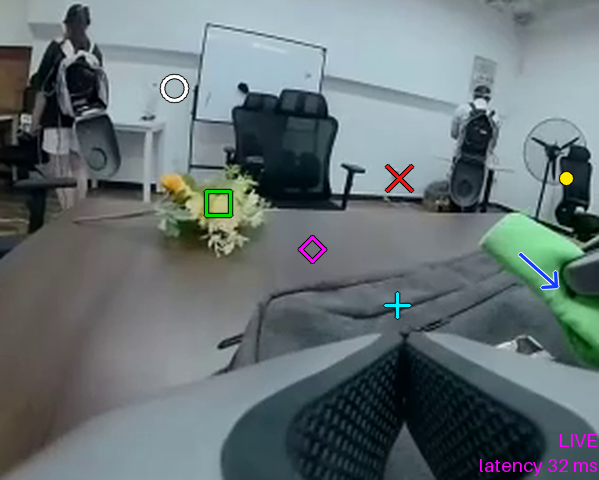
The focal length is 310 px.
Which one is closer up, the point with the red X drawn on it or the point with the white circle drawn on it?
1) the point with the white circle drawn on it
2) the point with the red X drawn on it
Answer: 1
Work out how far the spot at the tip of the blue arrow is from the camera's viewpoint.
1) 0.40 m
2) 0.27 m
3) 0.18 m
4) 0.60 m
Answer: 3
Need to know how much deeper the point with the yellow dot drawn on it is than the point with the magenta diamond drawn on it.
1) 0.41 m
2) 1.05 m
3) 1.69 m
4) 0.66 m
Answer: 3
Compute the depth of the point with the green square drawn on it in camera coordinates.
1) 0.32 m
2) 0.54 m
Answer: 2
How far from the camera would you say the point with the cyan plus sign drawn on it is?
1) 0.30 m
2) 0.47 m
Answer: 1
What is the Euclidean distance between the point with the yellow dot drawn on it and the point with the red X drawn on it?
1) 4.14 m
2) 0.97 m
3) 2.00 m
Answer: 3
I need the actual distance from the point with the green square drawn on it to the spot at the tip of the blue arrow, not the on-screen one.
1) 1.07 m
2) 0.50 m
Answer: 2
